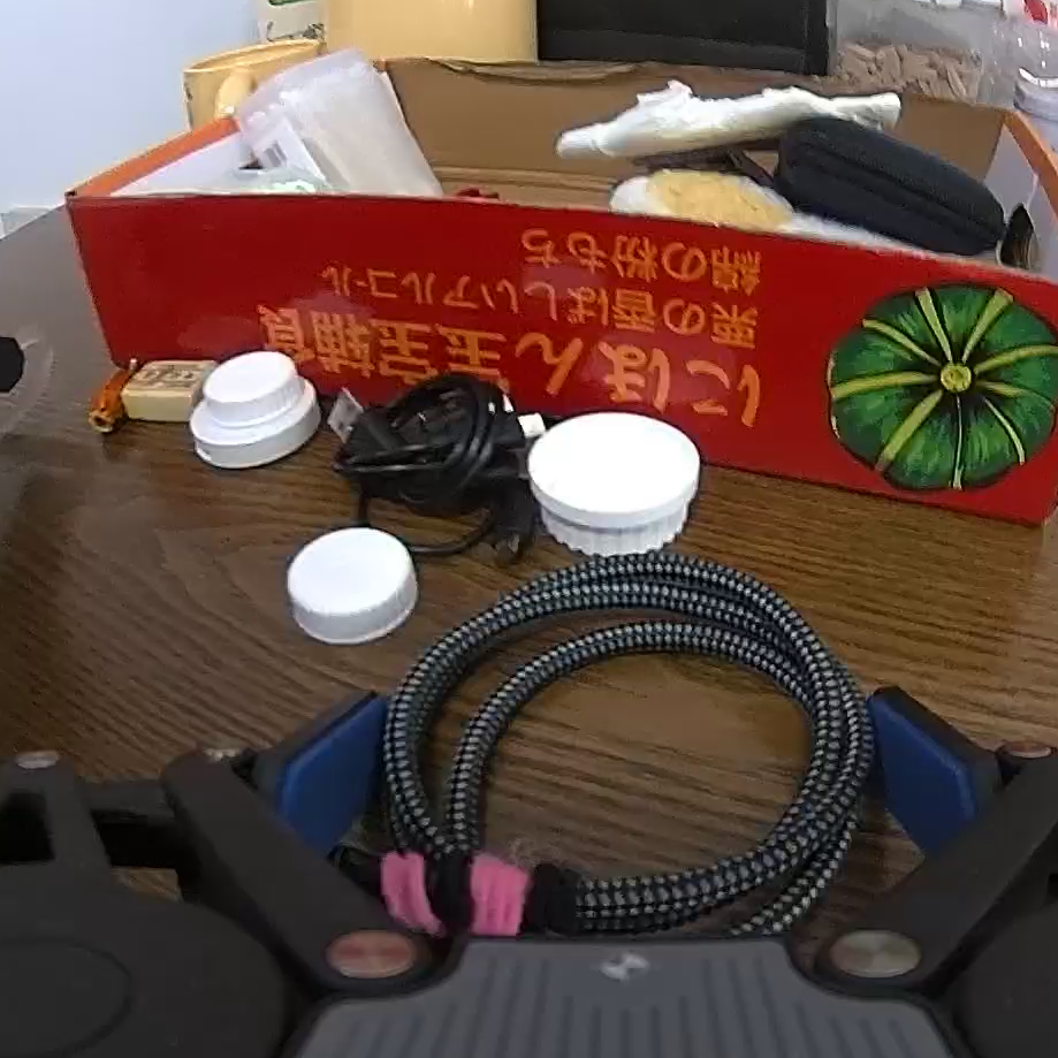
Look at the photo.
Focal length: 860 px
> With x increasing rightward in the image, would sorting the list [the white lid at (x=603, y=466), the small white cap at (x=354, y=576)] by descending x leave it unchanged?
Yes.
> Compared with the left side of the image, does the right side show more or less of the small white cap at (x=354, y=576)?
Less.
